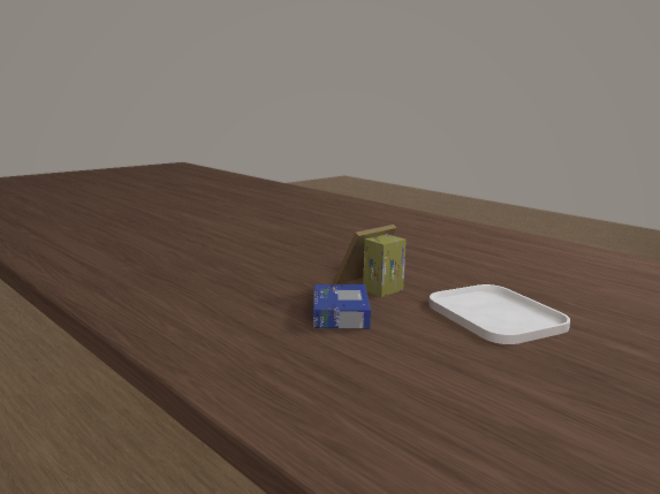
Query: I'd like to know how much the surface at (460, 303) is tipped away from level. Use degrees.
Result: About 0°
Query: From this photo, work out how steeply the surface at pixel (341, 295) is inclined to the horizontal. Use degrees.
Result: About 0°
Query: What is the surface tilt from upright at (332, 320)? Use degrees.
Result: About 0°
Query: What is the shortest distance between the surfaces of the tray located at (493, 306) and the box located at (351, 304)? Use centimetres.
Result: About 7.6 cm
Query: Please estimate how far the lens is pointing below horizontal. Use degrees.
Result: About 15°
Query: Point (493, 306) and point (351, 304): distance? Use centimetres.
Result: About 17.7 cm
